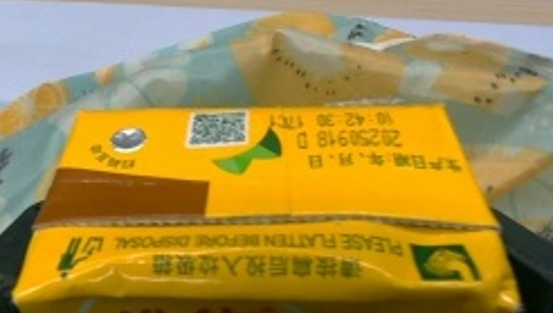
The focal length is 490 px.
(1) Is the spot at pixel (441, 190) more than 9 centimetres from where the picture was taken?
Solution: no
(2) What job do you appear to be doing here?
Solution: I seem to be handling a packaged item near a patterned bag or cloth, perhaps to pick it up or pack it.
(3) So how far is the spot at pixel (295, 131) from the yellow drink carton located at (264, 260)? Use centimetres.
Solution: Approximately 2.3 centimetres.
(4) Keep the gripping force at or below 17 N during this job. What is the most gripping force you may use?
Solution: 17 N
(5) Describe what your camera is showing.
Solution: A yellow carton with printed text and a brown patch lies in front of a crumpled light blue-green material with an orange fruit-like pattern, with a pale surface behind it.
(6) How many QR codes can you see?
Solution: There is one QR code in view.
